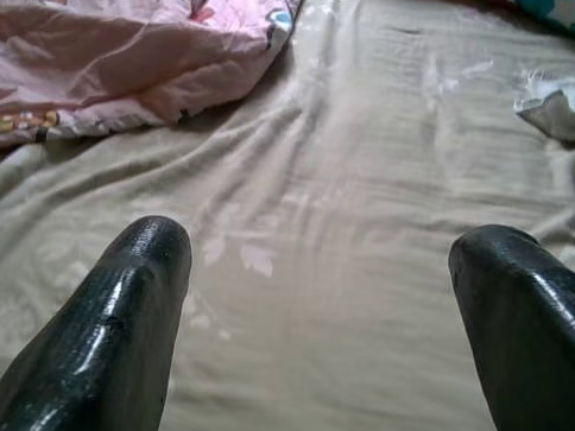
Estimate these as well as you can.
### whether the surface at (400,30) is farther from the viewer than the surface at (433,209)
yes

### In terms of depth, which comes first from the camera: the surface at (157,397) or the surface at (30,206)?
the surface at (157,397)

### Does the surface at (31,246) lie farther from the camera than the surface at (457,75)?
no

### 0.3 m: is the surface at (397,264) farther than that from the camera?
yes

### How far is the surface at (400,30) located from the surface at (157,397) (m)?
approx. 0.86 m

